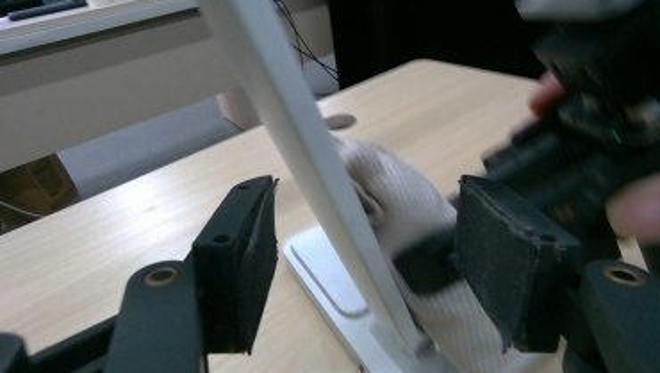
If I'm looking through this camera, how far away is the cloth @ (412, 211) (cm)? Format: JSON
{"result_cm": 16.1}

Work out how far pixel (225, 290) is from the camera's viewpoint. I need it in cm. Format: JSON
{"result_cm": 7.2}

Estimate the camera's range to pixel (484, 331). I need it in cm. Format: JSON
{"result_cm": 17.6}

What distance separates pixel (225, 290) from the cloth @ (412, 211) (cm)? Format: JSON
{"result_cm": 10.4}

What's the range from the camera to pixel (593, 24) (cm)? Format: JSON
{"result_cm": 13.1}

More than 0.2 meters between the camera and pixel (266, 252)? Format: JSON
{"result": false}

